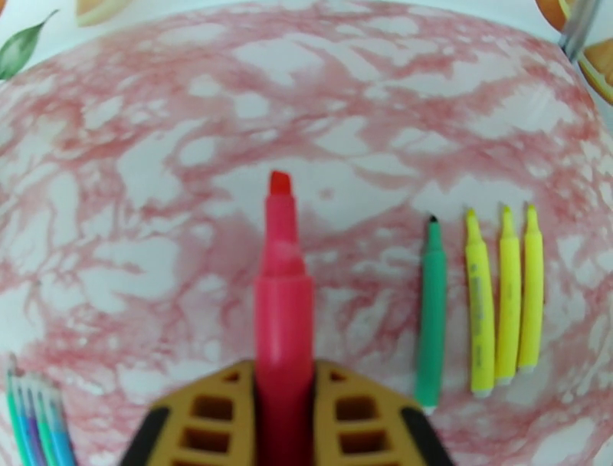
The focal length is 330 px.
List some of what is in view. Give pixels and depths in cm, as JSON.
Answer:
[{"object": "table", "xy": [154, 191], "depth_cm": 22.3}, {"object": "uncapped red marker", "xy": [282, 307], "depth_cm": 7.5}]

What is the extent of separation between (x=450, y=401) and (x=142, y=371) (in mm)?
195

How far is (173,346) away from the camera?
0.179 m

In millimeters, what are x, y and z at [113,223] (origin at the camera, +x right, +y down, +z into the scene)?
(-133, 2, 216)

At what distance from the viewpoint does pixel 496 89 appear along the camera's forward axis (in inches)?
9.36

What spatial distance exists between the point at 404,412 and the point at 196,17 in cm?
41.1

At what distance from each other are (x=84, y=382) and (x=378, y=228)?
0.770 feet

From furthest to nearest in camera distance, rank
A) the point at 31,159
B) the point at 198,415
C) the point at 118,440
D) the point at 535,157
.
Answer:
the point at 31,159, the point at 535,157, the point at 118,440, the point at 198,415

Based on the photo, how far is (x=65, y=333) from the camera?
0.185 m

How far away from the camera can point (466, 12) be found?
297mm

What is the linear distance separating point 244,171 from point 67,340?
188mm

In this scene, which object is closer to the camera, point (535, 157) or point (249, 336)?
point (249, 336)

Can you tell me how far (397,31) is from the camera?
27.5 centimetres

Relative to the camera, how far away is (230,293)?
190mm

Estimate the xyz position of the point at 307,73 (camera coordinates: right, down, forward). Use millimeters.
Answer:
(16, -126, 255)

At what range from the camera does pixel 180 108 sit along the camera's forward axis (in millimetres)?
253

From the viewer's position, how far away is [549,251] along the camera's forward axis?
177mm

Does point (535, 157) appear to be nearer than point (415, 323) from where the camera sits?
No
